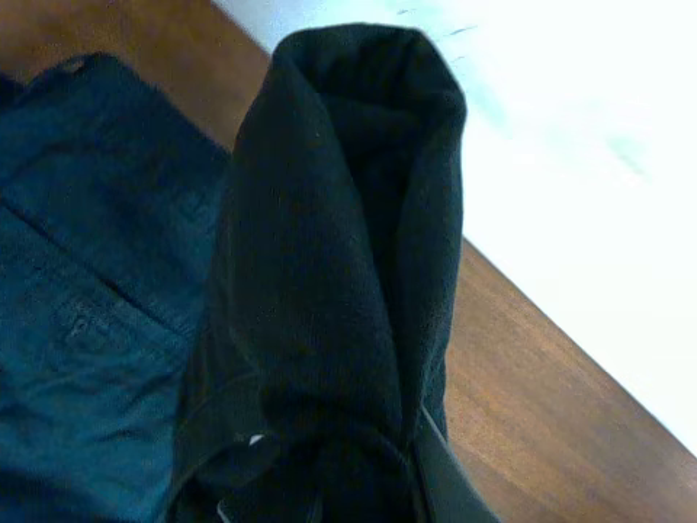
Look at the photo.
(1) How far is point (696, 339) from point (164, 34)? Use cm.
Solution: ~44.0 cm
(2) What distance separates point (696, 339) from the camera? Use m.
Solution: ~0.343 m
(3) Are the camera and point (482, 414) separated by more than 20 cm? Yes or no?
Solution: yes
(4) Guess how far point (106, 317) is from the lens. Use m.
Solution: ~0.251 m
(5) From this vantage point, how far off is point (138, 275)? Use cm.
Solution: ~25.9 cm
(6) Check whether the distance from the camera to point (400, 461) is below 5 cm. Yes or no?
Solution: no
